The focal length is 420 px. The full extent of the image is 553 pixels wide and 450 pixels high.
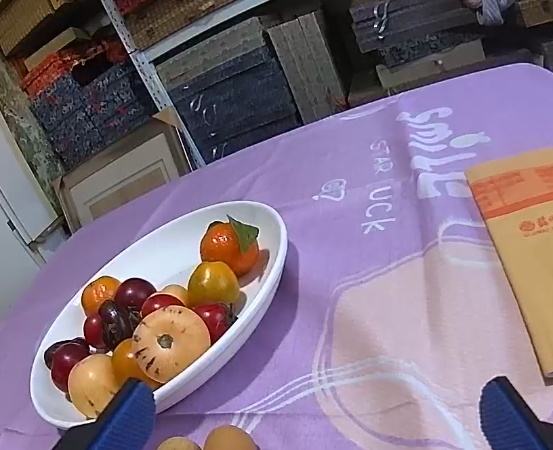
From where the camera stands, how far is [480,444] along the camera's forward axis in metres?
0.141

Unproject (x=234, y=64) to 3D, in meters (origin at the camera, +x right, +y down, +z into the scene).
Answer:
(-0.147, -0.532, 1.307)

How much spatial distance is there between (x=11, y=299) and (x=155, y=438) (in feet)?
4.746

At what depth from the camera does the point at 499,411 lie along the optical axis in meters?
0.088

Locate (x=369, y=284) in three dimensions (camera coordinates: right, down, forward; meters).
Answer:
(0.061, 0.038, 0.267)

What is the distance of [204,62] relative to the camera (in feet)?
4.353

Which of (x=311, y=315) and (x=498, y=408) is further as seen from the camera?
(x=311, y=315)

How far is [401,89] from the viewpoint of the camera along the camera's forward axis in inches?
47.48

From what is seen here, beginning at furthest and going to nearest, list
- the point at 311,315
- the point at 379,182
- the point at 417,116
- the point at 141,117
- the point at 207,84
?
the point at 141,117 → the point at 207,84 → the point at 417,116 → the point at 379,182 → the point at 311,315

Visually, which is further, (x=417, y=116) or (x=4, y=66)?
(x=4, y=66)

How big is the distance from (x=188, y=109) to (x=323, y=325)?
1.301 meters

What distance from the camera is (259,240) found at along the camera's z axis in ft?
1.144

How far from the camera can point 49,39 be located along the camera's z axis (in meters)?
1.541

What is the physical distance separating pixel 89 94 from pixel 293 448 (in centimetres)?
164.3

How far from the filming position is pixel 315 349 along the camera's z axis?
0.784 feet

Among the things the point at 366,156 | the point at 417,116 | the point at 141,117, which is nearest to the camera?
the point at 366,156

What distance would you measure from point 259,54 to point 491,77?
899 mm

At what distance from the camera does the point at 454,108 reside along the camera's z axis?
1.548ft

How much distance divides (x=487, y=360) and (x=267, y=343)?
14.0 cm

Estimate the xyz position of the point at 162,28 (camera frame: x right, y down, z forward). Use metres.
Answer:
(-0.387, -0.657, 1.243)

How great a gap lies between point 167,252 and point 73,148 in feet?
4.811

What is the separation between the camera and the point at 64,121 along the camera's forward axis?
5.143ft

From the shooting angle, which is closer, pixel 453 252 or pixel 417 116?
pixel 453 252
